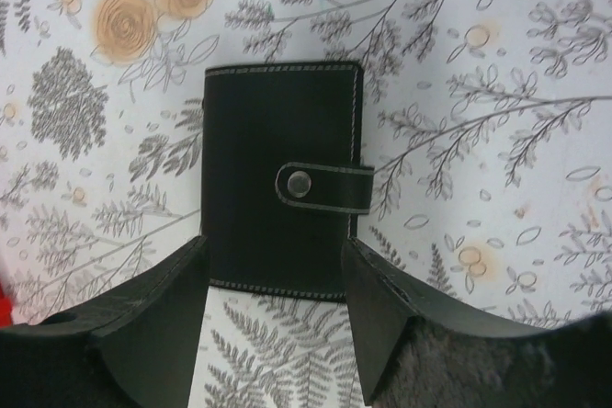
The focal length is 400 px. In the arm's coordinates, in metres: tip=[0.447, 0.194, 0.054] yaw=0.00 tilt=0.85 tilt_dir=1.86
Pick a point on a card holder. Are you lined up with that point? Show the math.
Card holder: pixel (286, 180)
Spot straight below the gripper: (295, 235)
Error right in the picture ≈ -0.003 m
Error up in the picture ≈ 0.024 m
Picture right, in the arm's axes = (cos(yaw), sin(yaw)) = (cos(0.00), sin(0.00)) = (1.000, 0.000)
Picture up, in the arm's axes = (-sin(yaw), cos(yaw)) = (0.000, 1.000)
Move = error right × picture right + error up × picture up = -0.003 × (1.000, 0.000) + 0.024 × (0.000, 1.000) = (-0.003, 0.024) m
Target = tip + move = (0.447, 0.194) + (-0.003, 0.024) = (0.444, 0.218) m
Length of the move = √((-0.003)² + 0.024²) = 0.024 m
Lined up (within 0.02 m)? 0.024 ≥ 0.02, so no
